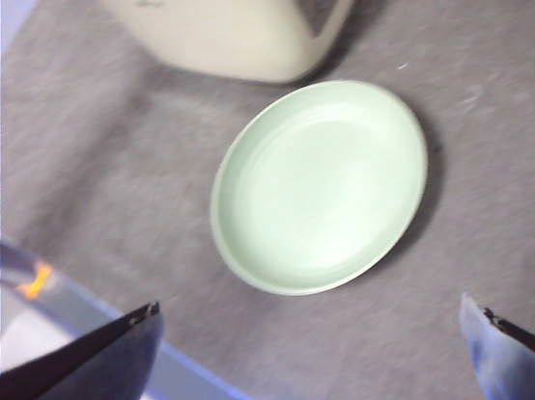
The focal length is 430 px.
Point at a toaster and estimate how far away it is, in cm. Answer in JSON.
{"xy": [233, 39], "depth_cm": 39.1}
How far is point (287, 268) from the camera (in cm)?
37.9
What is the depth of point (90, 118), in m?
0.562
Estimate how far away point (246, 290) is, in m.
0.393
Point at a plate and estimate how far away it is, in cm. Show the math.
Position in the image: (319, 189)
Edges: (233, 273), (403, 103)
Apparent span = √((403 - 233)² + (273 - 103)²) = 240 px
Actual span ≈ 20.7 cm
Distance from the camera = focal length · actual span / apparent span = 430 · 20.7 / 240 = 37.1 cm
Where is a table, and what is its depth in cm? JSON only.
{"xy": [521, 173], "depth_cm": 33.0}
